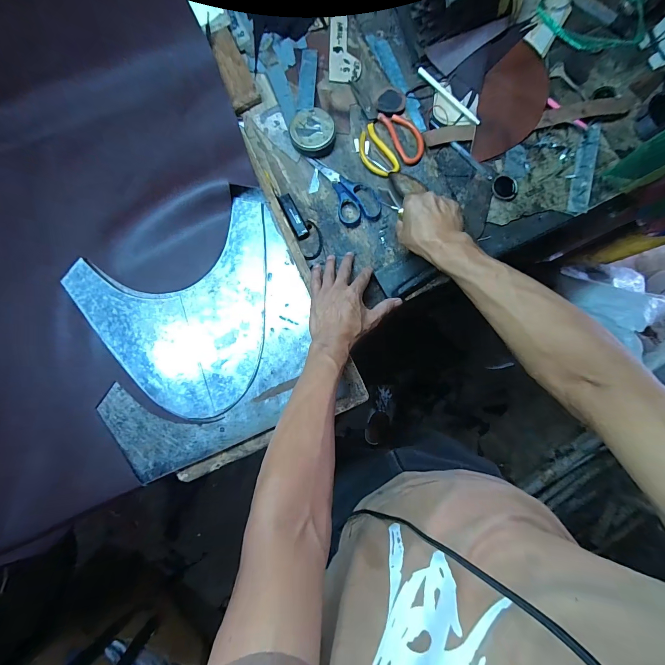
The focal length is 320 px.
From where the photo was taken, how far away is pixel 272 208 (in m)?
0.517

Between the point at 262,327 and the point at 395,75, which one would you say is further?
the point at 395,75

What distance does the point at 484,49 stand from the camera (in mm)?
550

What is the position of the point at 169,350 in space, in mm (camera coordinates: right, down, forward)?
(-256, 28, 498)

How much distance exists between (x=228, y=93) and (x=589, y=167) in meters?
0.626

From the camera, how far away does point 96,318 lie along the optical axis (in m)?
0.511

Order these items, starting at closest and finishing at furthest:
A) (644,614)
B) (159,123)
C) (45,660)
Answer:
(644,614), (159,123), (45,660)

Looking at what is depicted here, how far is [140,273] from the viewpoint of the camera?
0.517 metres

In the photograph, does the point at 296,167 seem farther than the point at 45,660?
No

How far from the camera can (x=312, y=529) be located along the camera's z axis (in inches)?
10.28

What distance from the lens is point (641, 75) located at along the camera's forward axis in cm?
53.3

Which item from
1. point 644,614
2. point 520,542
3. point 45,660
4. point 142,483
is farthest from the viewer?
point 45,660

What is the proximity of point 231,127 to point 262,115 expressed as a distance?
6.9 centimetres

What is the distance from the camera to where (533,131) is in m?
0.547

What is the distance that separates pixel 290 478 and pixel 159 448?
1.030 ft

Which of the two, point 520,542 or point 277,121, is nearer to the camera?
point 520,542

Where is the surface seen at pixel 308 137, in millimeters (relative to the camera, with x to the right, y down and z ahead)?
(-40, -323, 525)

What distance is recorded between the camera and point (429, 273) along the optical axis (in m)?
0.509

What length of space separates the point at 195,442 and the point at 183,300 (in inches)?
8.70

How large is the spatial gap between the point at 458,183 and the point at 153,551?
162.7cm

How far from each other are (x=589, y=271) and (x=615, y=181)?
0.409 m

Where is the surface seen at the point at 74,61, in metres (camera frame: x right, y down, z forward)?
(-0.436, -0.457, 0.535)

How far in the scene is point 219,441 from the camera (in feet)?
1.567
